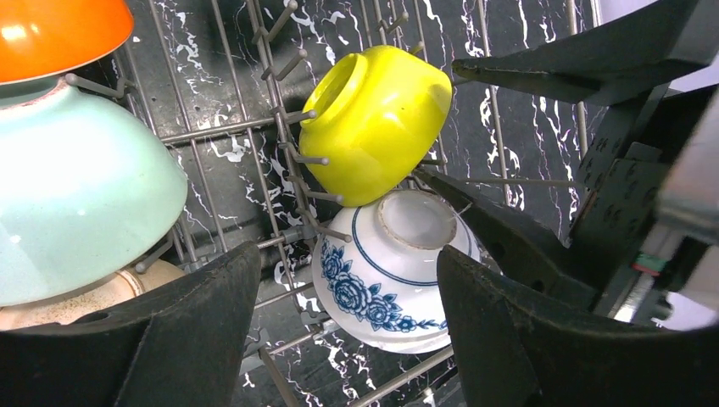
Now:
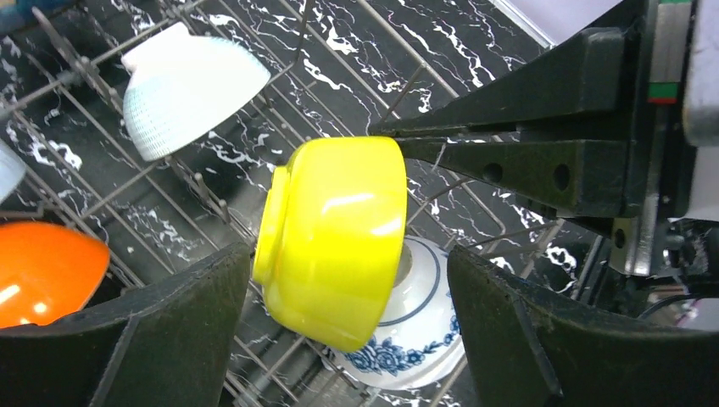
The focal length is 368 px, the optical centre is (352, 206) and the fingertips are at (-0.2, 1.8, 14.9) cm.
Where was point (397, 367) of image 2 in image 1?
[383, 324]
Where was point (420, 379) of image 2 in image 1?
[394, 344]
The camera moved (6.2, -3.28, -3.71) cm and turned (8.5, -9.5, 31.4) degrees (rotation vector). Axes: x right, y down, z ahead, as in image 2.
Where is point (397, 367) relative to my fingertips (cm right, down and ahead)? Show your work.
In image 1: (383, 324)
Lens distortion: small
Corrected for the turn = (383, 324) rotated by (-8.5, 9.5, -31.4) degrees = (526, 336)
Shift in x = 526 - 397 = 129 px
Pixels from centre = 526 - 352 = 174 px
Depth = (focal length * move right - pixels from centre * move ahead) / shift = (368 * 6.2 - 174 * (-3.71)) / 129 = (2281.6 - (-645.54)) / 129 = 2927.14 / 129 = 22.7 cm
Right of the camera = (x - centre x) * depth / focal length = (397 - 352) * 22.7 / 368 = 2.8 cm
Down from the camera = (y - centre y) * depth / focal length = (367 - 206) * 22.7 / 368 = 9.9 cm
From the fingertips = (right, down, depth) - fingertips = (2.8, 9.9, 22.7) - (-0.2, 1.8, 14.9) = (3.0, 8.1, 7.8) cm
Between the fingers? no
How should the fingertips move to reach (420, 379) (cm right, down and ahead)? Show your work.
In image 1: (394, 344)
Lens distortion: small
Corrected for the turn = (394, 344) rotated by (-8.5, 9.5, -31.4) degrees = (550, 351)
Shift in x = 550 - 420 = 130 px
Pixels from centre = 550 - 352 = 198 px
Depth = (focal length * move right - pixels from centre * move ahead) / shift = (368 * 6.2 - 198 * (-3.71)) / 130 = (2281.6 - (-734.58)) / 130 = 3016.18 / 130 = 23.2 cm
Right of the camera = (x - centre x) * depth / focal length = (420 - 352) * 23.2 / 368 = 4.3 cm
Down from the camera = (y - centre y) * depth / focal length = (379 - 206) * 23.2 / 368 = 10.9 cm
From the fingertips = (right, down, depth) - fingertips = (4.3, 10.9, 23.2) - (-0.2, 1.8, 14.9) = (4.5, 9.1, 8.3) cm
Between the fingers? no
